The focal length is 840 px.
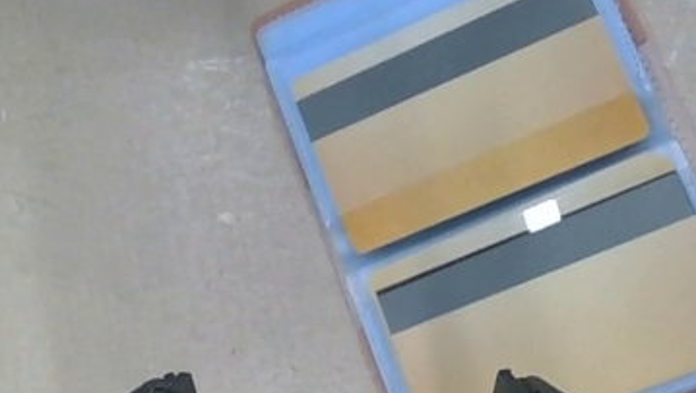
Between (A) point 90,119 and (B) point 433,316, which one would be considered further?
(A) point 90,119

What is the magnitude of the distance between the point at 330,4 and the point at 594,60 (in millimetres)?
78

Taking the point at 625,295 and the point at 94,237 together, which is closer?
the point at 625,295

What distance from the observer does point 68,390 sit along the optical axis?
266 millimetres

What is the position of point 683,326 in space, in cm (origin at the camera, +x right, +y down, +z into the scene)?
(8.8, 3.4, 21.8)

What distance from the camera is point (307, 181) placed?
25.4 centimetres

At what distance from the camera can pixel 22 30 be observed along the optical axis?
0.293 meters

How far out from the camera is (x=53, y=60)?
28.7cm

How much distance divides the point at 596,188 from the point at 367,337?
0.251 feet

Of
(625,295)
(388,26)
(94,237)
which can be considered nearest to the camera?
(625,295)

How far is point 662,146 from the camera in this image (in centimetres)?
22.6

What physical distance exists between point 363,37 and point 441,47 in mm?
24

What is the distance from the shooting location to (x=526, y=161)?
0.761 ft

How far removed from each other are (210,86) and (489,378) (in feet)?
0.409

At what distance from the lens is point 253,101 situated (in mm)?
264

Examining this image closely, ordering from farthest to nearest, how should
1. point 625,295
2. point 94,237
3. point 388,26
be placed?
point 94,237 → point 388,26 → point 625,295

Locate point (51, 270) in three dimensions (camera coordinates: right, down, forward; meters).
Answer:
(-0.097, 0.024, 0.274)

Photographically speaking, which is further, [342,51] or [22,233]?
[22,233]

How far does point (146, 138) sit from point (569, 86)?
0.133 meters

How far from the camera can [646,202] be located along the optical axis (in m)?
0.225

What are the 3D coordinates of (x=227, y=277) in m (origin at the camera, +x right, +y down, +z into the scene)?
(-0.036, 0.025, 0.257)

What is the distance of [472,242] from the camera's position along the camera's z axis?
9.24 inches
